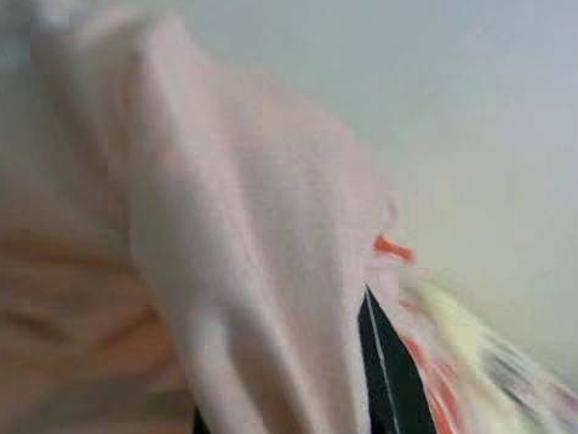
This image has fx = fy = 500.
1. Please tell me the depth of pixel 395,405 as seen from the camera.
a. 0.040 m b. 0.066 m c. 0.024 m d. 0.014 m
b
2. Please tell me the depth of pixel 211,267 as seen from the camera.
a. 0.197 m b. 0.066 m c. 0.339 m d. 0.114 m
b
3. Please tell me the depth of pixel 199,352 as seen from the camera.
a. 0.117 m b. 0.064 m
b
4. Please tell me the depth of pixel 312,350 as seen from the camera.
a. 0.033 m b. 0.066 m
b
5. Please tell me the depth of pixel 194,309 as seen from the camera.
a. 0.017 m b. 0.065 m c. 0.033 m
b
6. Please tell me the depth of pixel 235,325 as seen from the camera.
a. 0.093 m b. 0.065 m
b
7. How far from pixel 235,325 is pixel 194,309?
0.006 m
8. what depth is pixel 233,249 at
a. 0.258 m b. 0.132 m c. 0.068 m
c
